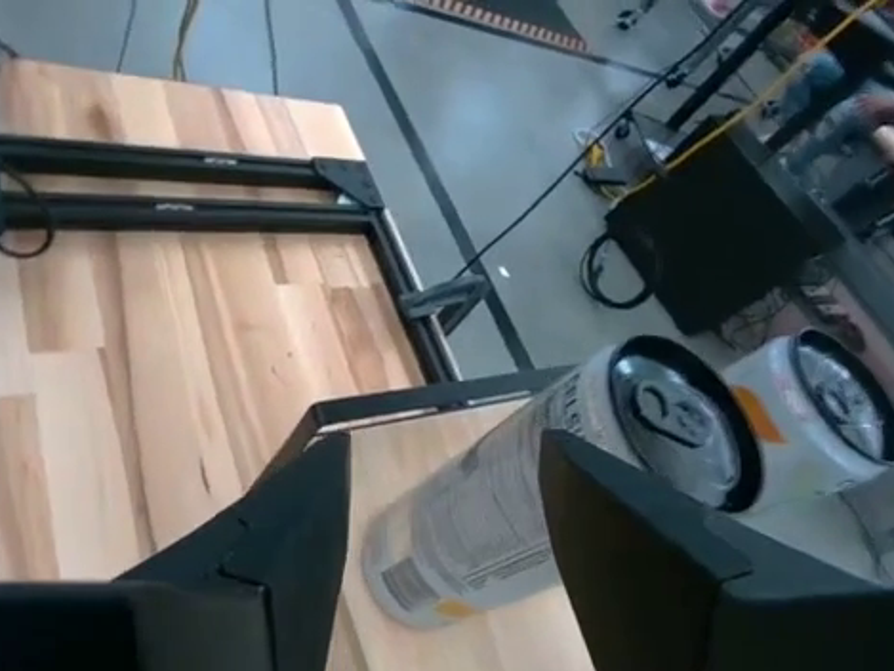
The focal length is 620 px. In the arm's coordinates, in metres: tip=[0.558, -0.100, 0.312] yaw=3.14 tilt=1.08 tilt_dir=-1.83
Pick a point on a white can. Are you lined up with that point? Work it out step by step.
White can: pixel (824, 418)
Where the gripper would land, going straight down: below the image
Gap right in the image ≈ 0.153 m
Gap up in the image ≈ 0.053 m
Image right, in the arm's axes = (cos(yaw), sin(yaw)) = (cos(3.14), sin(3.14)) = (-1.000, 0.002)
Image up, in the arm's axes = (-sin(yaw), cos(yaw)) = (-0.002, -1.000)
Move = gap right × image right + gap up × image up = 0.153 × (-1.000, 0.002) + 0.053 × (-0.002, -1.000) = (-0.153, -0.053) m
Target = tip + move = (0.558, -0.100) + (-0.153, -0.053) = (0.405, -0.153) m
Distance to move = √((-0.153)² + (-0.053)²) = 0.162 m
Lined up (within 0.02 m)? 0.162 ≥ 0.02, so no
